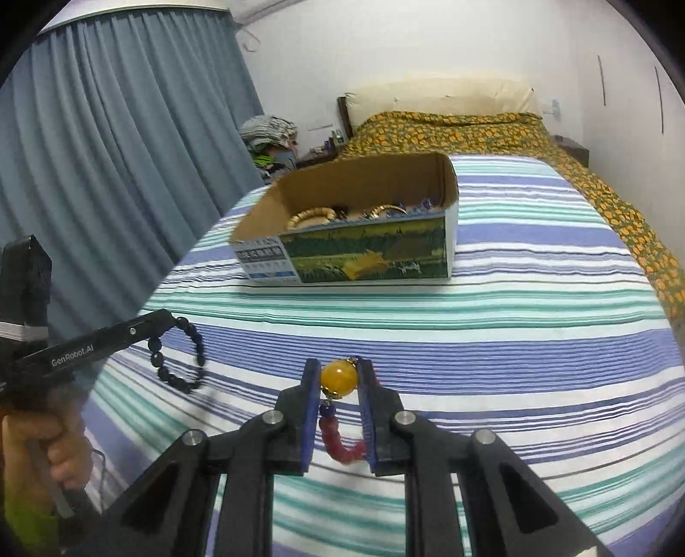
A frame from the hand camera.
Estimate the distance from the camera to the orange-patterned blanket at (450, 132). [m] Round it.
1.62
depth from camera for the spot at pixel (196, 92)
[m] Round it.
1.28
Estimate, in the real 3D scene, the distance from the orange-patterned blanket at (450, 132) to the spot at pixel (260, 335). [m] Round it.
1.98
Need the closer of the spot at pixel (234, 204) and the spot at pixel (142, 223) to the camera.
spot at pixel (142, 223)
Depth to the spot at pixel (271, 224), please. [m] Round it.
0.43
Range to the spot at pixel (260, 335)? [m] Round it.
0.29
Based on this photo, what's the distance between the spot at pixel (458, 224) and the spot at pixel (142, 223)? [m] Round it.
1.46
